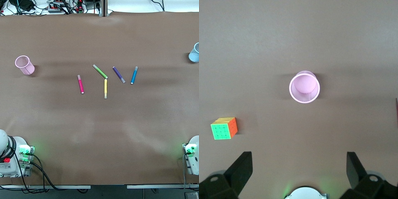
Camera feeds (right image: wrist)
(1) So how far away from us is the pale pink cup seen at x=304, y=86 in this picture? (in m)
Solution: 0.553
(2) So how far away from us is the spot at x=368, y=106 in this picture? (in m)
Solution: 0.572
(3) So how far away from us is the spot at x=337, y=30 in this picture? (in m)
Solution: 0.511
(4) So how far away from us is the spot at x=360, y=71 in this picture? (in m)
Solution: 0.541
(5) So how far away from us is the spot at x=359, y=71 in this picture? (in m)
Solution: 0.541
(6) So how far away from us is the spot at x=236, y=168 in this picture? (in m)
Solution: 0.122
